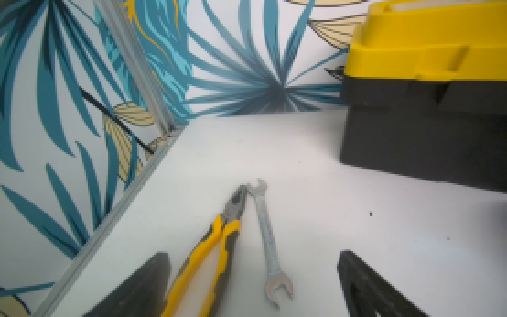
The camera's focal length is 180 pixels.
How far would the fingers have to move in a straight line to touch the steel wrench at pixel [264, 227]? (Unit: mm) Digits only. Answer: 125
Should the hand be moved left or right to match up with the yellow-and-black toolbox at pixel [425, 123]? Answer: right
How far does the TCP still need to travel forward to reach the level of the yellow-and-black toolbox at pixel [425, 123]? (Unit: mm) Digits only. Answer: 127
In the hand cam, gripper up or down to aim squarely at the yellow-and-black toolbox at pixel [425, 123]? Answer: up
